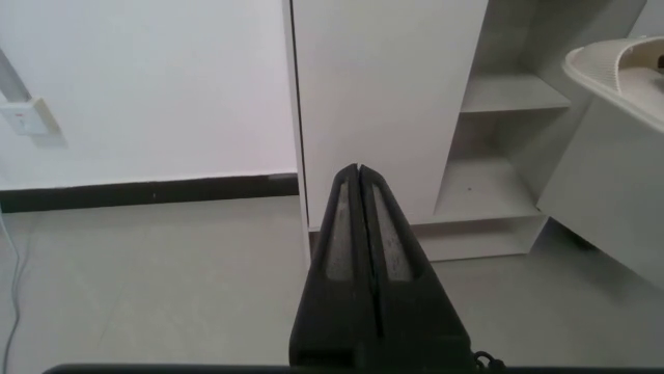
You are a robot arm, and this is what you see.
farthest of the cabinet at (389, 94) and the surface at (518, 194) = the surface at (518, 194)
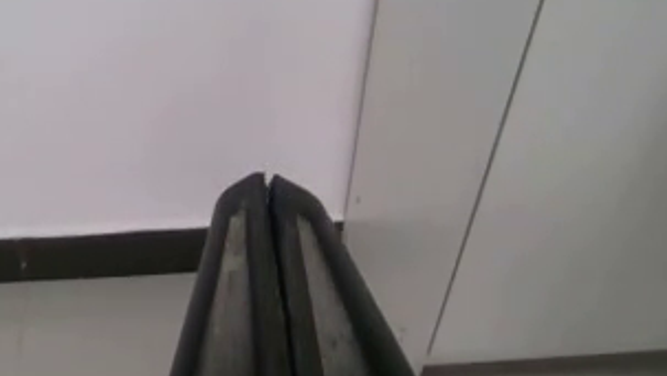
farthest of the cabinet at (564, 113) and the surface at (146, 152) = the surface at (146, 152)
